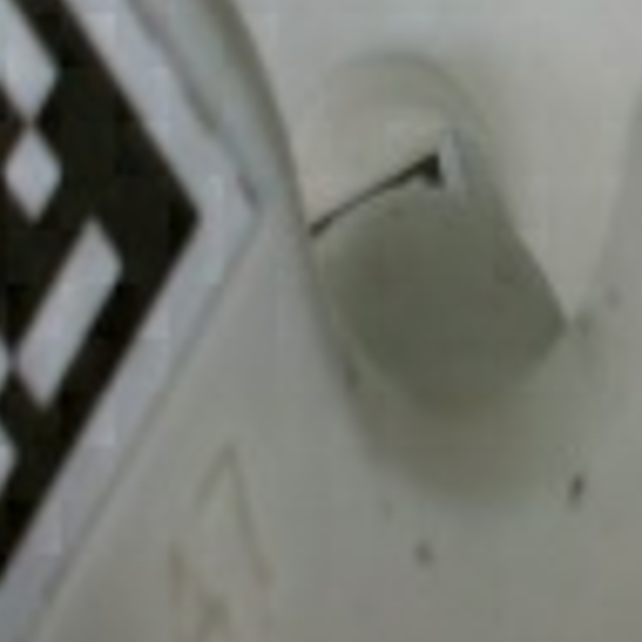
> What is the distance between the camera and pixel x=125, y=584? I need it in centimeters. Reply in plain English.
In this image, the depth of pixel x=125, y=584 is roughly 6.7 centimeters.
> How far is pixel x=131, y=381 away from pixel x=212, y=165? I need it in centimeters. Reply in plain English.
The Euclidean distance from pixel x=131, y=381 to pixel x=212, y=165 measures 0.9 centimeters.
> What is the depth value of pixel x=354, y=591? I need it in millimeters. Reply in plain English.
Along the camera's viewing axis, pixel x=354, y=591 is 69 millimeters out.
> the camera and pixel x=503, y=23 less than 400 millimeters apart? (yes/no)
Yes
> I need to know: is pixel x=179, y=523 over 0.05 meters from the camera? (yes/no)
Yes
